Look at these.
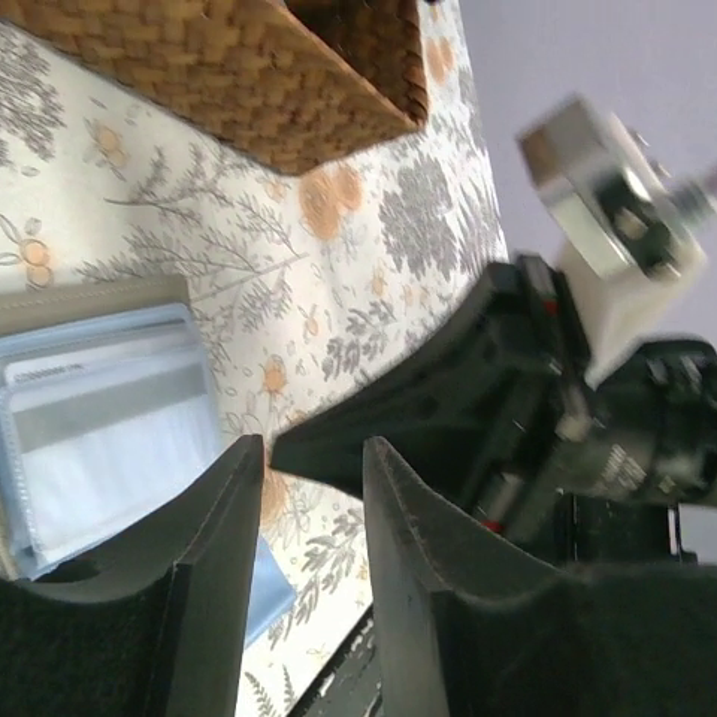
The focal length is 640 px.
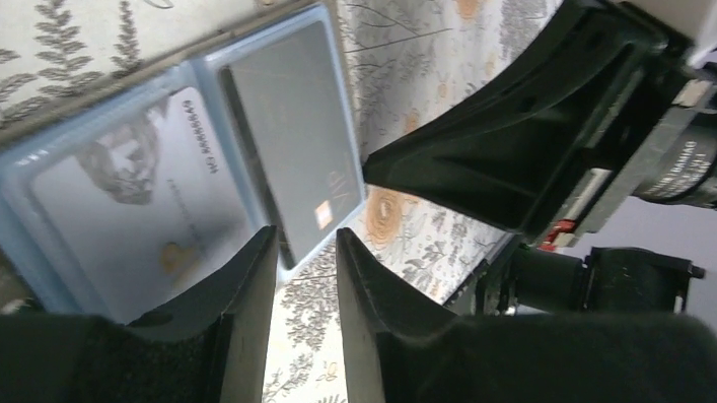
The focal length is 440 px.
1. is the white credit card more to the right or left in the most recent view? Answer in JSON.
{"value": "left"}
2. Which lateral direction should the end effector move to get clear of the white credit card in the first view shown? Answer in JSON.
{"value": "right"}
